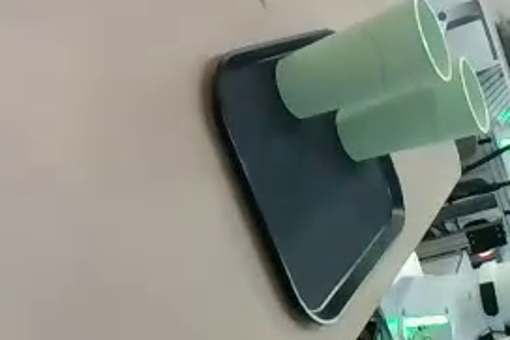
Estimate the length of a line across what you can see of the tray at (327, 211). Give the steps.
True size ≈ 26.3 cm
Opposite edges: (258, 45), (362, 280)
Size in pixels = √((362 - 258)² + (280 - 45)²) = 257 px
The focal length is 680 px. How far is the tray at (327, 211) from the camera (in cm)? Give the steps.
Depth = focal length × true size / size in pixels = 680 × 26.3 / 257 = 69.6 cm
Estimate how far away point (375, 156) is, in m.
0.78
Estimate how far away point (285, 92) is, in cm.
65.4
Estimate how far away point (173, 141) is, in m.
0.49
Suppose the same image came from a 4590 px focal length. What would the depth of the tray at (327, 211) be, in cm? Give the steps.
Depth = focal length × true size / size in pixels = 4590 × 26.3 / 257 = 469.7 cm
